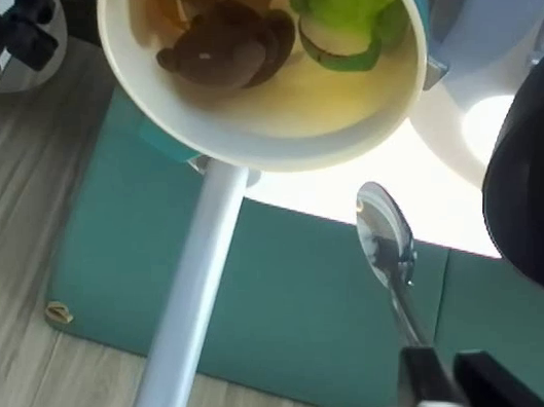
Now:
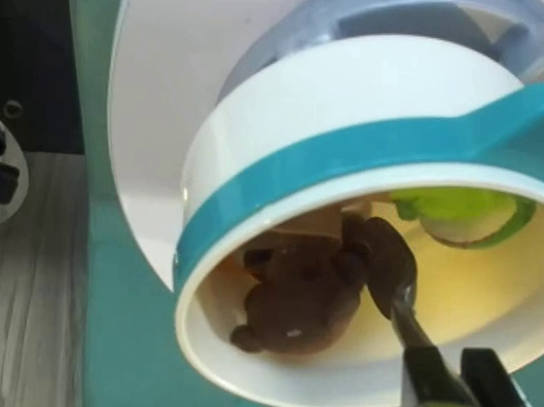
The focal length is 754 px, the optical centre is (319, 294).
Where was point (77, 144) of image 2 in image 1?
hidden
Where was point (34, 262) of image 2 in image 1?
[47, 137]
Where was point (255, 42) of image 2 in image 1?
out of view
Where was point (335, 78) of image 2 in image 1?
out of view
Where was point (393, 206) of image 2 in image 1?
out of view
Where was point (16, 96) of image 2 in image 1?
out of view
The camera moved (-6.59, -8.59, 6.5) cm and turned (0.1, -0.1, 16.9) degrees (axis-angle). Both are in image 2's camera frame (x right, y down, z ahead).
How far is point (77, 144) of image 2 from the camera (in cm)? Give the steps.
In image 1: hidden, so can't triangulate
Estimated depth ≈ 171.8 cm
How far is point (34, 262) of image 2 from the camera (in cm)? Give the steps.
In image 1: (47, 137)
Lens distortion: small
Corrected for the turn = (47, 137) rotated by (-0.1, 0.1, -16.9) degrees = (15, 224)
Disparity in y = 224 − 262 = -38 px
Pixels from centre = 224 − 294 = -70 px
Depth = (focal length × move down − pixels from centre × move ahead) ÷ disparity = (754 × (-8.59) − (-70) × 6.5) ÷ (-38) = (-6476.86 − (-455)) ÷ (-38) = -6021.86 ÷ (-38) = 158.5 cm
